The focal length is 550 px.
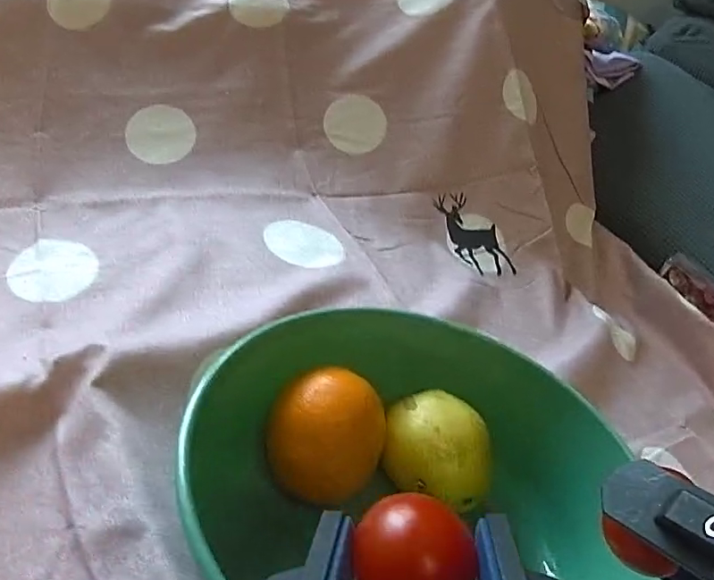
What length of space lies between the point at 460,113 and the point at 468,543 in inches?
20.84

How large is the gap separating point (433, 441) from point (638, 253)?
1.626 feet

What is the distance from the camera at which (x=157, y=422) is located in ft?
0.801

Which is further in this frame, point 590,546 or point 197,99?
point 197,99

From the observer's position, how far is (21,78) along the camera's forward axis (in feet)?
1.338

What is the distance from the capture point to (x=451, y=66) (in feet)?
1.860

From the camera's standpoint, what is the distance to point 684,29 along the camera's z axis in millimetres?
795

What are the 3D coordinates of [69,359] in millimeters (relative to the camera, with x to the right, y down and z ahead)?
(-140, 28, 239)

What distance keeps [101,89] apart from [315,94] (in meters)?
0.218

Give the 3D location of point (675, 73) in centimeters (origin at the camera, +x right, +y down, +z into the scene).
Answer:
(49.1, -37.7, 73.3)

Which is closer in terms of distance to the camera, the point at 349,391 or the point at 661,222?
the point at 349,391

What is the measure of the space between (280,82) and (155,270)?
27.5 centimetres

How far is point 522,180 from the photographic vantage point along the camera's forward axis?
1.872 feet

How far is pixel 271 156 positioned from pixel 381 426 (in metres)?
0.344

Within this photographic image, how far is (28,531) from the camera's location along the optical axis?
0.184 meters

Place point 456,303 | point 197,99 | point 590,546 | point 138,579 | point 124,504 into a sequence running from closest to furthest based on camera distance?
point 138,579
point 124,504
point 590,546
point 456,303
point 197,99

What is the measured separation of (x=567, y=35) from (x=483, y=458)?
22.33 inches

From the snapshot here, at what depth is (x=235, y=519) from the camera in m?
0.209

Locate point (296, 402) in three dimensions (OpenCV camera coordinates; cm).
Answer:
(-2.6, 4.7, 22.9)

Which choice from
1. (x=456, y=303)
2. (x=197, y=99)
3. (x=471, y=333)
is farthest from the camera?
(x=197, y=99)

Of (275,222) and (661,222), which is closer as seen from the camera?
(275,222)

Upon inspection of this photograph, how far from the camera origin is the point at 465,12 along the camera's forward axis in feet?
1.860

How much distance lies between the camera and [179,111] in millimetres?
491
